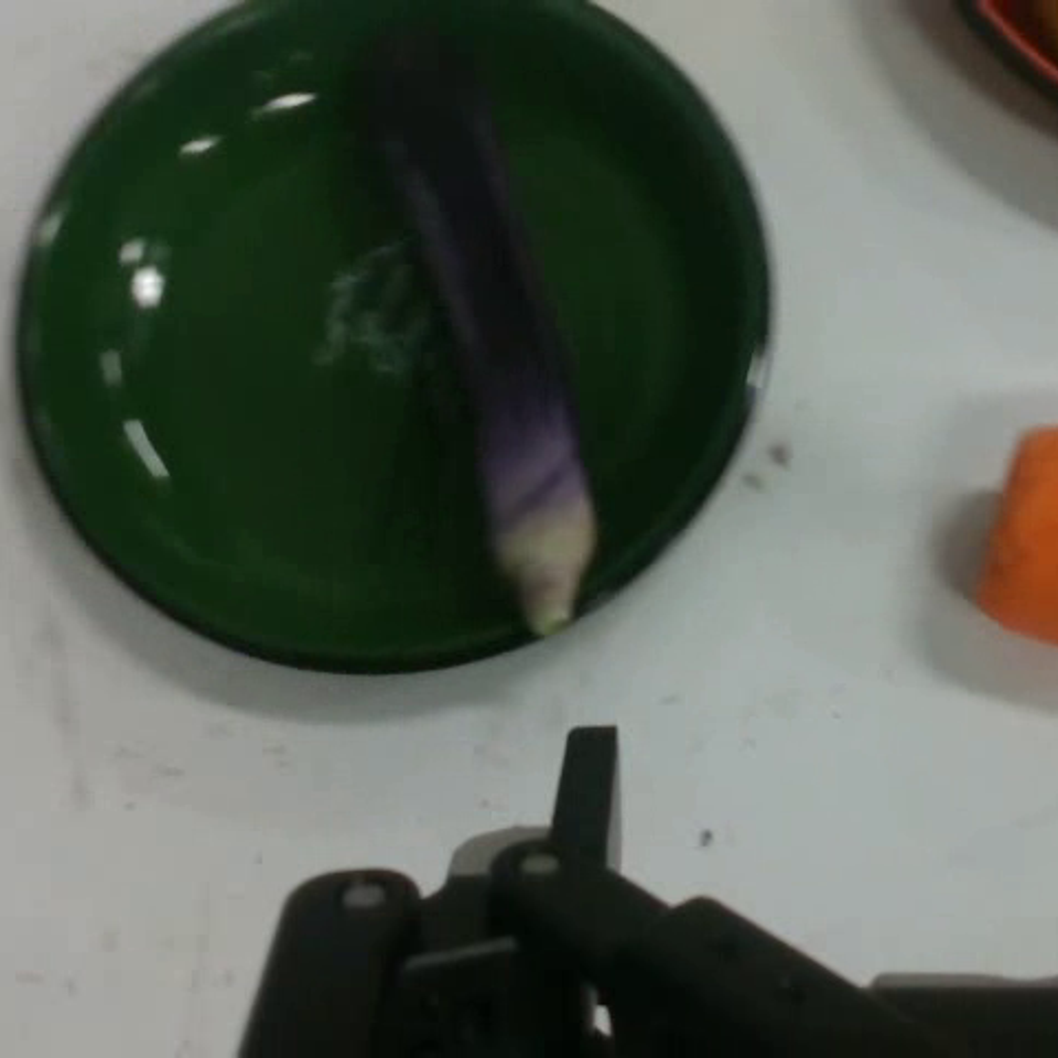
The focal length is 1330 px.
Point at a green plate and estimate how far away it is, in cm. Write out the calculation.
Position in the image: (228, 336)
Opposite edges: (18, 335), (765, 335)
Size in pixels = 765 − 18 = 747 px
Actual size ≈ 21.9 cm
Depth = focal length × actual size ÷ size in pixels = 1330 × 21.9 ÷ 747 = 39.0 cm
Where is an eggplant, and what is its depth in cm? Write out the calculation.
Position in the image: (424, 104)
Opposite edges: (453, 339), (552, 309)
Size in pixels = √((552 − 453)² + (339 − 309)²) = 103 px
Actual size ≈ 3.0 cm
Depth = focal length × actual size ÷ size in pixels = 1330 × 3.0 ÷ 103 = 38.7 cm
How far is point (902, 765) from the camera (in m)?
0.377
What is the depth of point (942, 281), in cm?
41.3
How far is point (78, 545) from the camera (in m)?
0.406
